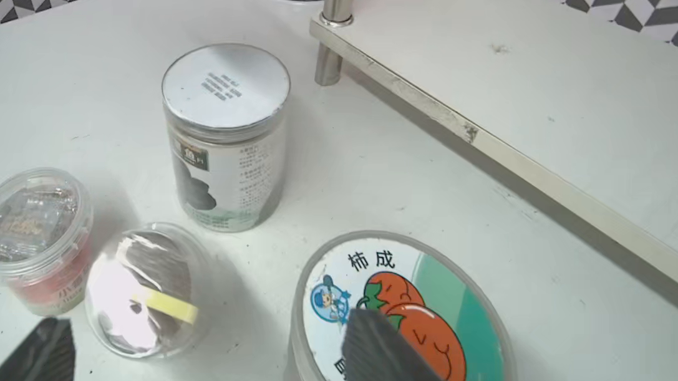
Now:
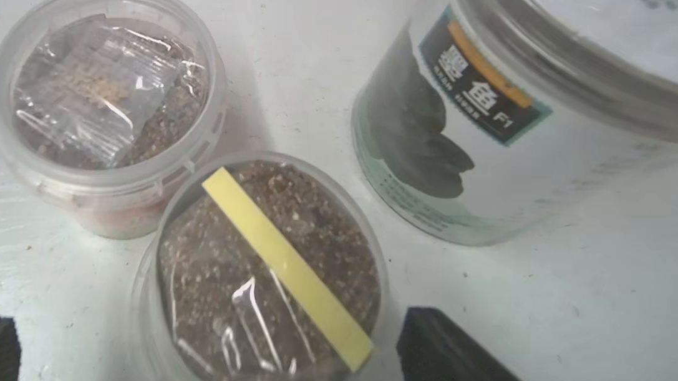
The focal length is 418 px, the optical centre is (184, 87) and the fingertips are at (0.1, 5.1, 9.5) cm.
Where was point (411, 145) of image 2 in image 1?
[190, 189]
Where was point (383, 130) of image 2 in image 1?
[181, 186]
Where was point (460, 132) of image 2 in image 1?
[195, 173]
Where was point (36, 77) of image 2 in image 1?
out of view
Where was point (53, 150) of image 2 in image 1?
[7, 259]
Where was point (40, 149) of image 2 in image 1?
[2, 259]
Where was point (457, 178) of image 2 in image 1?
[210, 195]
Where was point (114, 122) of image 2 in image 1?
[35, 237]
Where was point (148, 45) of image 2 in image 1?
[49, 196]
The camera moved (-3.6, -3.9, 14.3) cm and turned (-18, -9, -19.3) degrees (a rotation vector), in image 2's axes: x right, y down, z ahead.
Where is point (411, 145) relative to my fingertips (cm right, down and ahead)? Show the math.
Same point in image 1: (190, 189)
Lens distortion: small
Without the rotation = (190, 189) rotated by (18, 9, 19.3) degrees = (243, 66)
Disparity in x = 243 - 411 = -168 px
Pixels from centre = 243 - 184 = 59 px
Depth = (focal length * move right - pixels from centre * move ahead) / disparity = (418 * (-3.6) - 59 * 14.3) / (-168) = (-1504.8 - 843.7) / (-168) = -2348.5 / (-168) = 14.0 cm
Right of the camera = (x - centre x) * depth / focal length = (411 - 184) * 14.0 / 418 = 7.6 cm
Down from the camera = (y - centre y) * depth / focal length = (145 - 87) * 14.0 / 418 = 1.9 cm
Offset = (right, down, depth) - fingertips = (7.6, 1.9, 14.0) - (0.1, 5.1, 9.5) = (7.5, -3.2, 4.5) cm
Between the fingers? no
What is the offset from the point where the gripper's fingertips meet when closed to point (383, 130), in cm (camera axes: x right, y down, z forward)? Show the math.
Same point in image 1: (181, 186)
Lens distortion: small
Without the rotation = (181, 186) rotated by (18, 9, 19.3) degrees = (235, 60)
Disparity in x = 235 - 383 = -148 px
Pixels from centre = 235 - 184 = 51 px
Depth = (focal length * move right - pixels from centre * move ahead) / disparity = (418 * (-3.6) - 51 * 14.3) / (-148) = (-1504.8 - 729.3) / (-148) = -2234.1 / (-148) = 15.1 cm
Right of the camera ≈ 7.2 cm
Down from the camera ≈ 1.4 cm
Offset = (right, down, depth) - fingertips = (7.2, 1.4, 15.1) - (0.1, 5.1, 9.5) = (7.1, -3.7, 5.6) cm
Between the fingers? no
